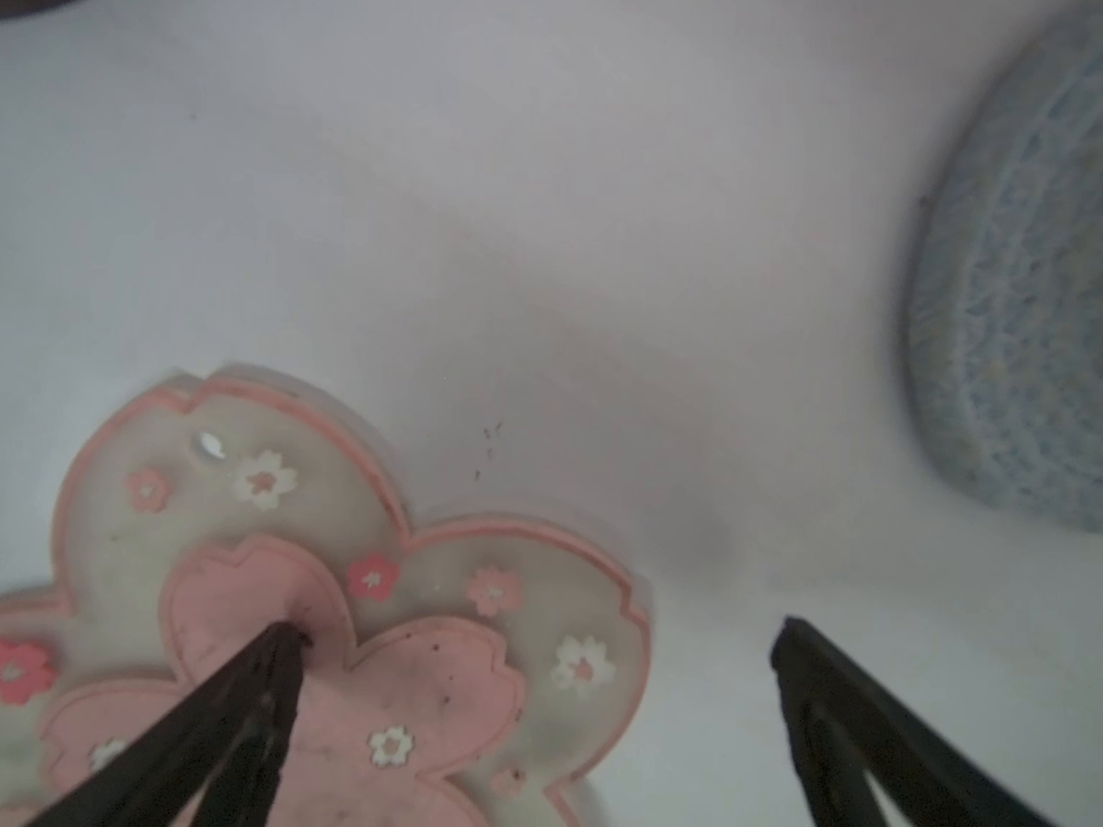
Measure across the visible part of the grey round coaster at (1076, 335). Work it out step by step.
Physical size ≈ 9.4 cm
Opposite edges: (1073, 14), (1073, 526)
Size in the image = 526 − 14 = 512 px
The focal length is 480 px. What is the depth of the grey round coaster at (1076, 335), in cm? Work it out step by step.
Distance from the camera = focal length × physical size / size in the image = 480 × 9.4 / 512 = 8.8 cm
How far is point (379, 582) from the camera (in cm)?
9.8
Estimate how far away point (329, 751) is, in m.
0.11
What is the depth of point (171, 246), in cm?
8.1
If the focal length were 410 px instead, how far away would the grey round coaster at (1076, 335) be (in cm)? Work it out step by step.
Distance from the camera = focal length × physical size / size in the image = 410 × 9.4 / 512 = 7.5 cm
